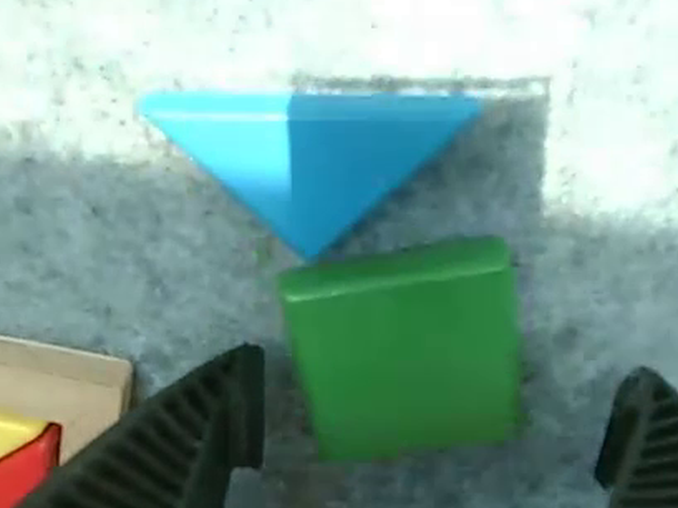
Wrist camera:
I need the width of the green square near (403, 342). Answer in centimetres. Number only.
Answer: 3.4
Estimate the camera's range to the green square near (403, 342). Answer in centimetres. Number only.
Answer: 11.6
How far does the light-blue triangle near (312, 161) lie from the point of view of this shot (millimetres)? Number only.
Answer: 107
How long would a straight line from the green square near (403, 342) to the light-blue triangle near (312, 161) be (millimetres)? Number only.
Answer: 32
